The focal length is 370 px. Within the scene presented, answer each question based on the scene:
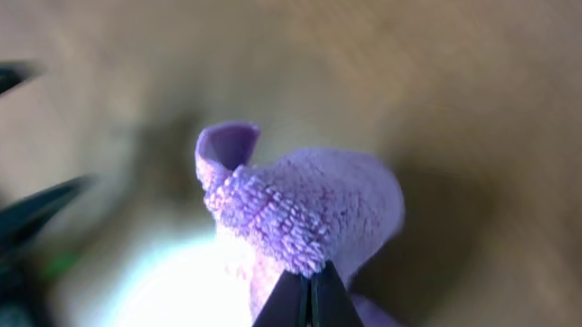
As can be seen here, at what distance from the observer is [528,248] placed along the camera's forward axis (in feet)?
0.95

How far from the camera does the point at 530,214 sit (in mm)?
292

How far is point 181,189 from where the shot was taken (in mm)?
378

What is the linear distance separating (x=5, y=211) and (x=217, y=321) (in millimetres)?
196

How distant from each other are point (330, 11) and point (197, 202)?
0.24 metres

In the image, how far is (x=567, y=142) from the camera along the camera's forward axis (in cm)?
29.3

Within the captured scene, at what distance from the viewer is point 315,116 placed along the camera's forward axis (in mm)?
354

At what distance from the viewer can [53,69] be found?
0.45 meters

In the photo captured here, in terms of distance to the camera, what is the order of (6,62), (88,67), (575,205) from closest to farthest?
1. (575,205)
2. (88,67)
3. (6,62)

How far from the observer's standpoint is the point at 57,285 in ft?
1.30

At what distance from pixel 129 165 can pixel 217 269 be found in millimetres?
149

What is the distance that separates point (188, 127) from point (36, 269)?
22.8 centimetres

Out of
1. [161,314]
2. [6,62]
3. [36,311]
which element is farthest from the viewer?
[6,62]

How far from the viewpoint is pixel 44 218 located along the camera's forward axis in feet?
0.81

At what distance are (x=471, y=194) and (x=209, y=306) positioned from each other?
26.0 cm

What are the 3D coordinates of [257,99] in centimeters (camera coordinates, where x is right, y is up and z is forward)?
(-3.3, 6.5, 37.2)

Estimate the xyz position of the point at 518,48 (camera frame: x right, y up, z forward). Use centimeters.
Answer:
(20.5, 10.3, 31.5)

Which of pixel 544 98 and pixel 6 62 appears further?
pixel 6 62

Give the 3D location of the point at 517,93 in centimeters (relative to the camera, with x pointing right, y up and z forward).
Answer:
(20.0, 6.1, 30.9)

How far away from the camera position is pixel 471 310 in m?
0.29

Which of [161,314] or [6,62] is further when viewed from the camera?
[6,62]

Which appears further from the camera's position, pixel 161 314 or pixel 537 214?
pixel 161 314

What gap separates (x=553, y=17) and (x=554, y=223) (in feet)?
0.60
